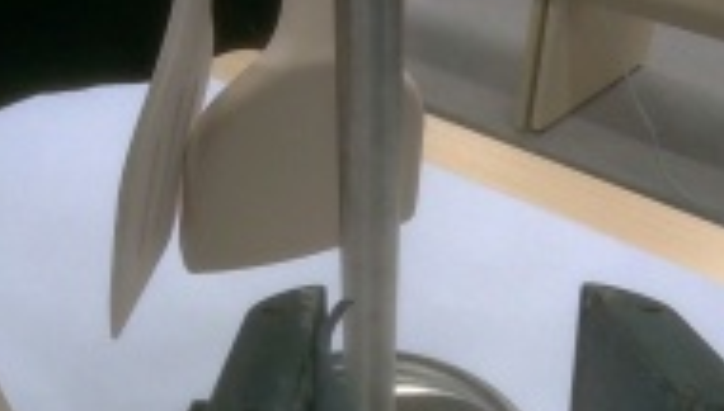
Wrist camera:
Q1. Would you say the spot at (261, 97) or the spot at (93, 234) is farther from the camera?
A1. The farther one is the spot at (93, 234).

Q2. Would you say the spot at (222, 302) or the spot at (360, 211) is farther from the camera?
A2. The farther one is the spot at (222, 302).

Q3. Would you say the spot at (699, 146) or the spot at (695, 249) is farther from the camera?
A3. The farther one is the spot at (699, 146).

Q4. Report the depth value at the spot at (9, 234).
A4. It's about 46.0 cm away.

